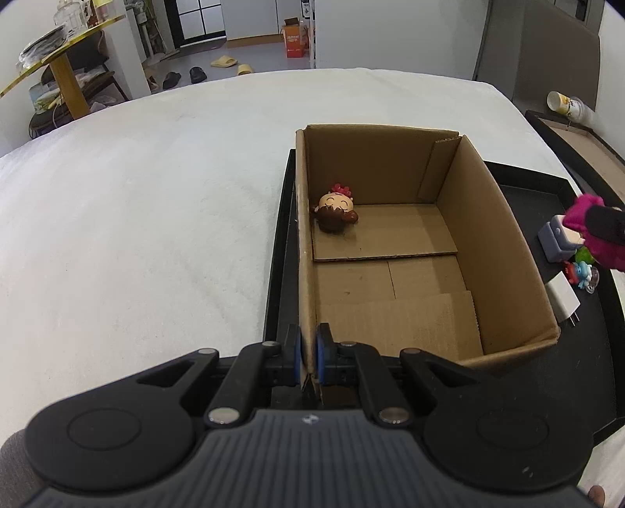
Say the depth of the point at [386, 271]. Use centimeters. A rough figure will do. 25
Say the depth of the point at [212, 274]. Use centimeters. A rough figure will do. 27
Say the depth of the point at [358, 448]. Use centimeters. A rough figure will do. 5
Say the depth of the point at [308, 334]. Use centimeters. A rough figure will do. 13
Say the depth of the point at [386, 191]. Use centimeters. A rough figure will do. 27
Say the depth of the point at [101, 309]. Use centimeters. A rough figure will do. 25
